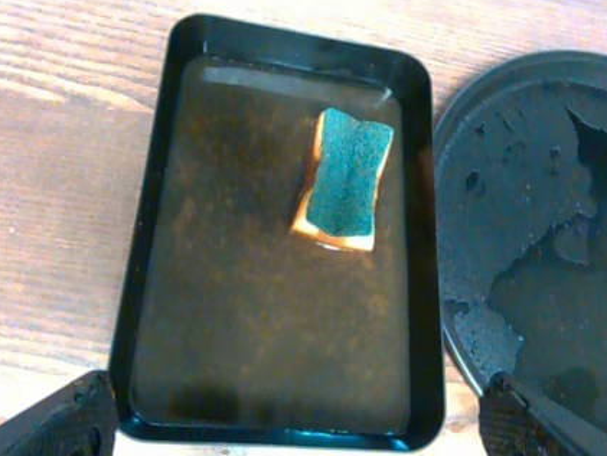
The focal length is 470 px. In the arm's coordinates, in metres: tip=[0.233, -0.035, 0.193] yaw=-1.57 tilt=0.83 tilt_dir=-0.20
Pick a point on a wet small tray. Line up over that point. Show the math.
Wet small tray: pixel (277, 339)
Where the gripper would land: (226, 401)
Error right in the picture ≈ 0.030 m
Error up in the picture ≈ 0.037 m
Picture right, in the arm's axes = (cos(yaw), sin(yaw)) = (cos(-1.57), sin(-1.57)) = (0.001, -1.000)
Picture up, in the arm's axes = (-sin(yaw), cos(yaw)) = (1.000, 0.001)
Move = error right × picture right + error up × picture up = 0.030 × (0.001, -1.000) + 0.037 × (1.000, 0.001) = (0.037, -0.030) m
Target = tip + move = (0.233, -0.035) + (0.037, -0.030) = (0.270, -0.065) m
Length of the move = √(0.037² + (-0.030)²) = 0.048 m
Lined up before moving (within 0.02 m)? 0.048 ≥ 0.02, so no
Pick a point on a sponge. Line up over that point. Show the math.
Sponge: pixel (335, 214)
Where the gripper would land: (226, 401)
Error right in the picture ≈ 0.062 m
Error up in the picture ≈ 0.116 m
Picture right, in the arm's axes = (cos(yaw), sin(yaw)) = (cos(-1.57), sin(-1.57)) = (0.001, -1.000)
Picture up, in the arm's axes = (-sin(yaw), cos(yaw)) = (1.000, 0.001)
Move = error right × picture right + error up × picture up = 0.062 × (0.001, -1.000) + 0.116 × (1.000, 0.001) = (0.116, -0.062) m
Target = tip + move = (0.233, -0.035) + (0.116, -0.062) = (0.349, -0.097) m
Length of the move = √(0.116² + (-0.062)²) = 0.132 m
Lined up before moving (within 0.02 m)? 0.132 ≥ 0.02, so no
